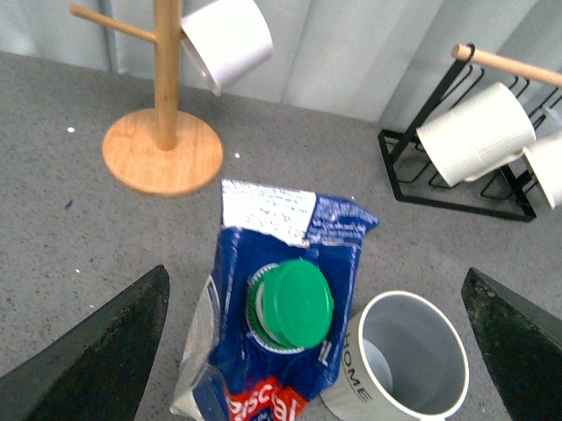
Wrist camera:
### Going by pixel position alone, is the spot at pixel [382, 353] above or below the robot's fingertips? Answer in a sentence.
In the image, the spot at pixel [382, 353] is below the robot's fingertips.

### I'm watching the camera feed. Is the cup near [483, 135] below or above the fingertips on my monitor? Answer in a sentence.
In the picture, the cup near [483, 135] is above the fingertips.

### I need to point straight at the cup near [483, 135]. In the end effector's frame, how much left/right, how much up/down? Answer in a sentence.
To center the cup near [483, 135] on the tool axis, the gripper moves 8.2 inches right and 1.8 inches down.

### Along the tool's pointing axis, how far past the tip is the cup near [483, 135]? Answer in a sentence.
Along the gripper's pointing direction, the cup near [483, 135] lies ahead of the fingertips by 11.3 inches.

